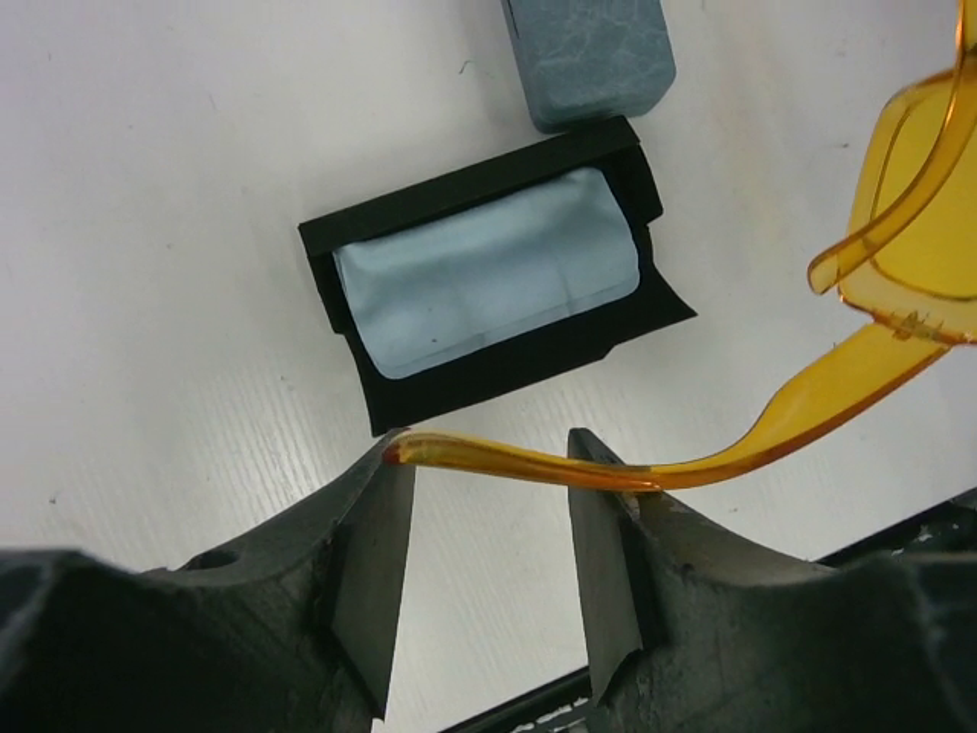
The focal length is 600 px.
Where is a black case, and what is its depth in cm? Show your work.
Pixel: (574, 342)
Endpoints: (335, 331), (646, 225)
Span in the image = √((646 − 335)² + (331 − 225)²) = 329 px
Real span ≈ 16.0 cm
Distance = focal length × real span ÷ span in the image = 600 × 16.0 ÷ 329 = 29.2 cm
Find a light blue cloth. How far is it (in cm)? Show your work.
Pixel: (452, 286)
Endpoints: (353, 318), (628, 227)
Span in the image = √((628 − 353)² + (318 − 227)²) = 290 px
Real span ≈ 14.0 cm
Distance = focal length × real span ÷ span in the image = 600 × 14.0 ÷ 290 = 29.0 cm
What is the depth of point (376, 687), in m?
0.10
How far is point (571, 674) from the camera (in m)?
0.30
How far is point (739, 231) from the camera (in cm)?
31.5
